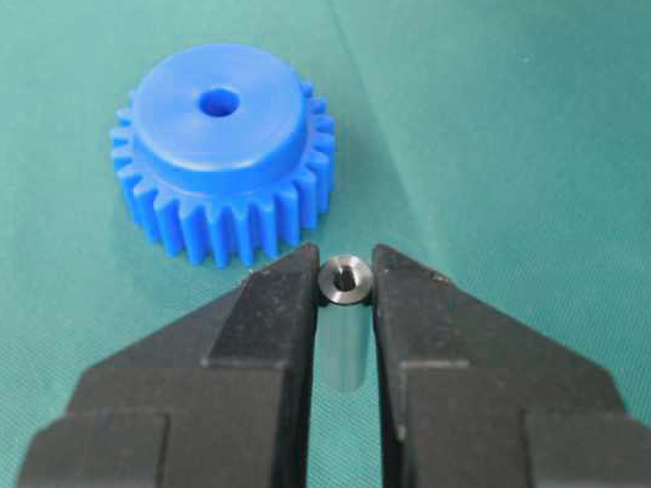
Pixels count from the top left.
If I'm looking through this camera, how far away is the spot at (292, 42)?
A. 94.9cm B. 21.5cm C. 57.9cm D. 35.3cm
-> D.
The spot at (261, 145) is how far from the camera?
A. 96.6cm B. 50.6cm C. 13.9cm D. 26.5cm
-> D.
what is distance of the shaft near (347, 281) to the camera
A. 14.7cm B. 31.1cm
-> A.
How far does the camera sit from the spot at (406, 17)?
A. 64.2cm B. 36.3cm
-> B.
